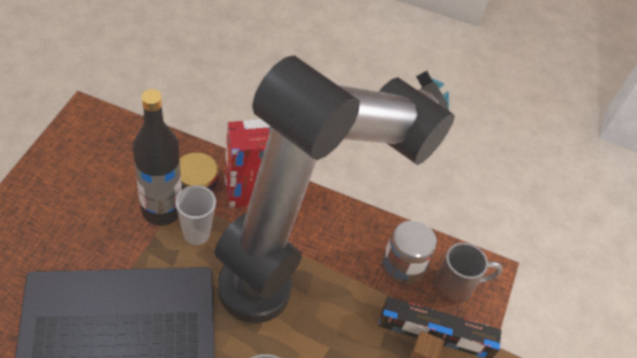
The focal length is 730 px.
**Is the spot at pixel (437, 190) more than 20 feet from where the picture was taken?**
No

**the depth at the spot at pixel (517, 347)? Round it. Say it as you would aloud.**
Six feet

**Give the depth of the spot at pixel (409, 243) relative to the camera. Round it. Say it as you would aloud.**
Four feet

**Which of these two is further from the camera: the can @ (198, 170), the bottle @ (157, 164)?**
The can

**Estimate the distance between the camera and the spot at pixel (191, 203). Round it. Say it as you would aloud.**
Four feet

